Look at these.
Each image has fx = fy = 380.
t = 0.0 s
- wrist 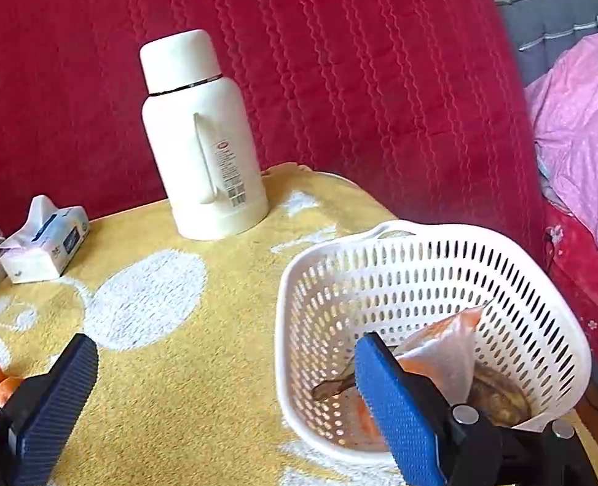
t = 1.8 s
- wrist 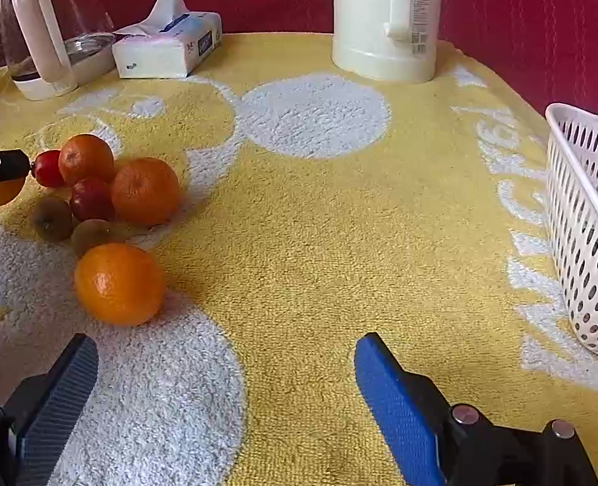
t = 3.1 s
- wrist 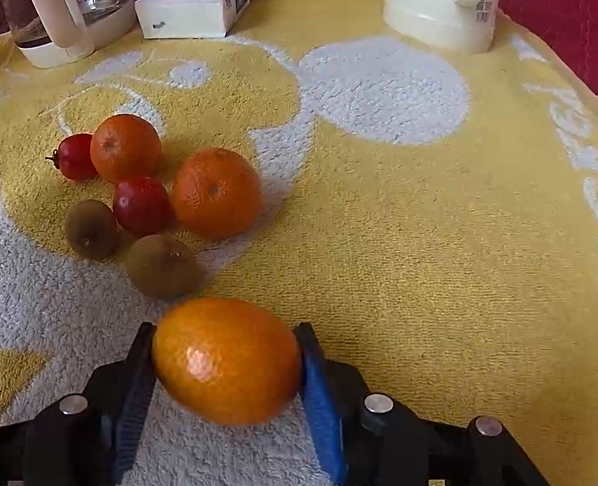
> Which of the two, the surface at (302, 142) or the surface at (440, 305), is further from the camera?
the surface at (302, 142)
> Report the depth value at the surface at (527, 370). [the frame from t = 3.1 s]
13.5 centimeters
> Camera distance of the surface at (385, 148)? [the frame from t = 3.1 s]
21.4 centimeters
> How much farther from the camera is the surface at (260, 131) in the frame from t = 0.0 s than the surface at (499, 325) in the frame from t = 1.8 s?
67.1 centimeters
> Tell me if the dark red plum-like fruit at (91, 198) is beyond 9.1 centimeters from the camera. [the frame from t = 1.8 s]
yes
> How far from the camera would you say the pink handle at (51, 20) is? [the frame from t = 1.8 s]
28.9 centimeters
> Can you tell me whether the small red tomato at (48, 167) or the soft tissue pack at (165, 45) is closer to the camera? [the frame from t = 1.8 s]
the small red tomato
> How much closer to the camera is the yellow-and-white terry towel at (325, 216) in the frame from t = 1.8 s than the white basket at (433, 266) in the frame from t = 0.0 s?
4.9 centimeters
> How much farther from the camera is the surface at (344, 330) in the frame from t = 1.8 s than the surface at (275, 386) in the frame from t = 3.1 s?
7.2 centimeters
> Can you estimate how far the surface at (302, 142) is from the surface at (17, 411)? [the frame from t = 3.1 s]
20.4 centimeters
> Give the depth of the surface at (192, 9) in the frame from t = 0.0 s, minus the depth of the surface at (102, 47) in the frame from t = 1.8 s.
37.1 centimeters
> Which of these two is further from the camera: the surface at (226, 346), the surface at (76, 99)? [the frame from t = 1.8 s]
the surface at (76, 99)
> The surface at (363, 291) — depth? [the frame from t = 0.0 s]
27.0 centimeters
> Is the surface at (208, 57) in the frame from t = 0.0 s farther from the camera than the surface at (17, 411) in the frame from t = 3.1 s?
yes
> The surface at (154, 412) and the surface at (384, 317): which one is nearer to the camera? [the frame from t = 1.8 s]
the surface at (154, 412)
